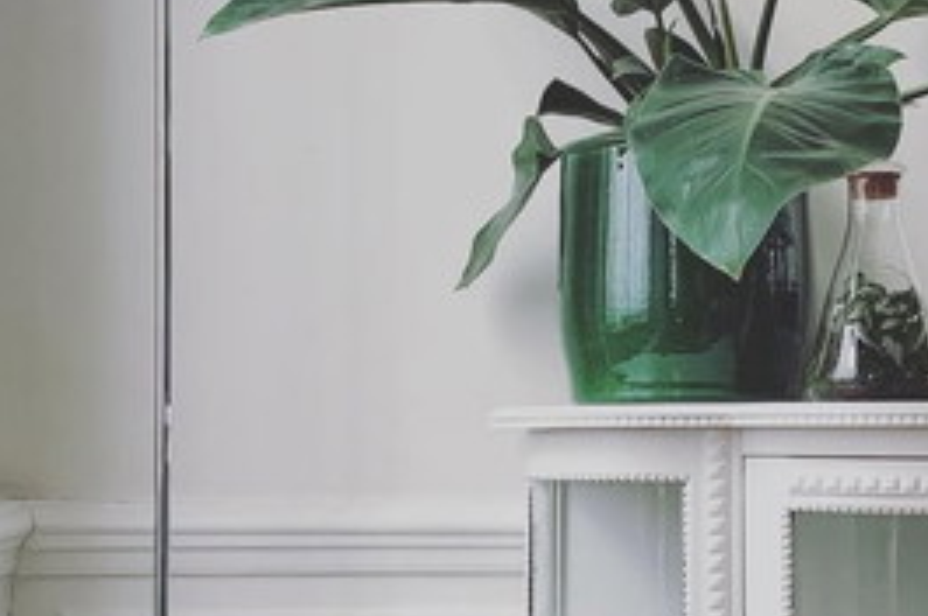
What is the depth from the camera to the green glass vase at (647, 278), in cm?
162.4
